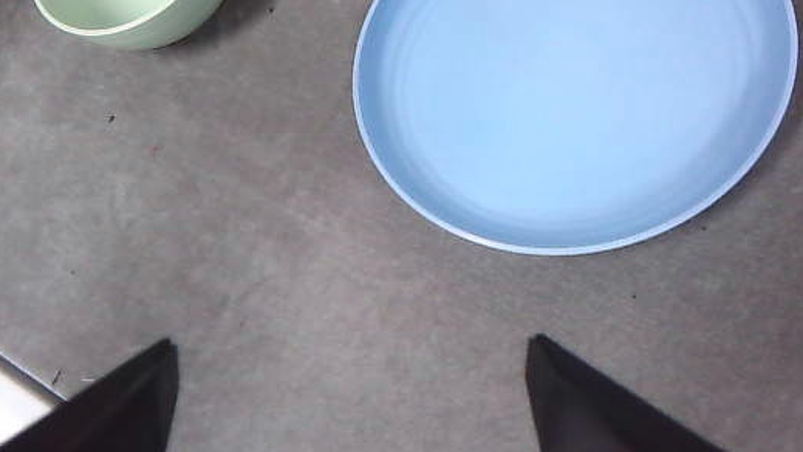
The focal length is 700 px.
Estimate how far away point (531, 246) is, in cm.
30.9
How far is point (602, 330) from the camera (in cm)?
30.9
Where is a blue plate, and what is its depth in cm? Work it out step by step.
Pixel: (574, 75)
Edge pixels: (355, 64), (794, 64)
Apparent size = 794 - 355 = 439 px
Physical size ~ 19.8 cm
Depth = focal length * physical size / apparent size = 700 * 19.8 / 439 = 31.6 cm
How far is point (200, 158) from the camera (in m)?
0.41
